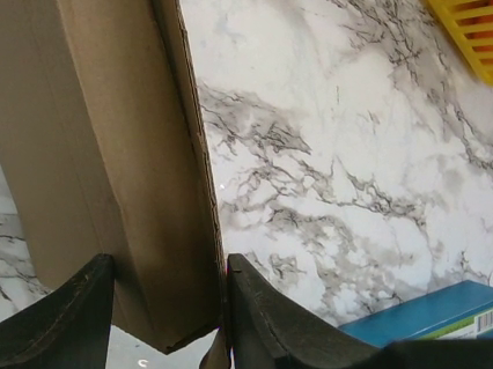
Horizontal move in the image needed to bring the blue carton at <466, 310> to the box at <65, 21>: left.
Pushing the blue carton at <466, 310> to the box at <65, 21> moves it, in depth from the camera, closer
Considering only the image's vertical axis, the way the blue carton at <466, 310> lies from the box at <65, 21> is down.
